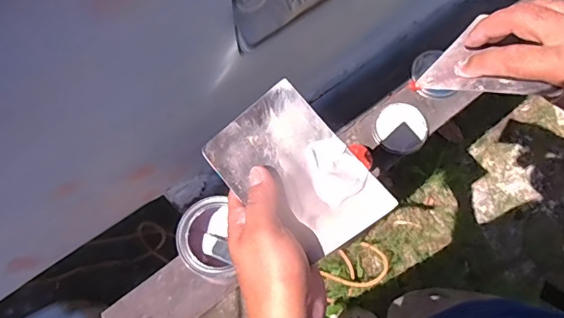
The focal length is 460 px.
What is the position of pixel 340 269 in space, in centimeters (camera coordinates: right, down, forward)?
(17.3, 32.5, 134.8)

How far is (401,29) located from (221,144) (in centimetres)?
61.9

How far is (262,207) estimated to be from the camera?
0.340 m

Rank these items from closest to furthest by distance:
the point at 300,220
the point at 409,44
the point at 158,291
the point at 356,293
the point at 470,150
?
1. the point at 300,220
2. the point at 158,291
3. the point at 409,44
4. the point at 356,293
5. the point at 470,150

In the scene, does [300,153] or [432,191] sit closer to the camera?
[300,153]

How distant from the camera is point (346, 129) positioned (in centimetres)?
80.3

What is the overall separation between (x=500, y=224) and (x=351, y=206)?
1205mm

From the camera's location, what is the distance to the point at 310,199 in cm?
37.4

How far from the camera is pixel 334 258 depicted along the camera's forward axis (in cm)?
135.8

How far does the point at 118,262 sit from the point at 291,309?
121.9 centimetres

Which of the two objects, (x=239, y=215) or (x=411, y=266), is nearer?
(x=239, y=215)

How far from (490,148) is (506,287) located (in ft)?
1.415

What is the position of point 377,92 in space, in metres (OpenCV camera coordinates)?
(0.182, -0.126, 0.877)

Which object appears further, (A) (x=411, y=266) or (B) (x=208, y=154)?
(A) (x=411, y=266)

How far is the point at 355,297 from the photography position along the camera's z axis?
1.322 m

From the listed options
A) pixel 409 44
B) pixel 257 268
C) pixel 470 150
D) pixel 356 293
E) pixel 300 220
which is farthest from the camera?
pixel 470 150

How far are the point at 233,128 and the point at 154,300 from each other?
0.426 m

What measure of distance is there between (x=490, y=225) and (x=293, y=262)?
1255 millimetres

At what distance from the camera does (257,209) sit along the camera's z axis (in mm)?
341

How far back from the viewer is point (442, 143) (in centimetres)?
143.7

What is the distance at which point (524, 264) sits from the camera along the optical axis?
1.370 metres

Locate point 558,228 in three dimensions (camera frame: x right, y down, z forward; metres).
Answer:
(0.839, 0.211, 1.402)

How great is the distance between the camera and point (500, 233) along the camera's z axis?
54.81 inches
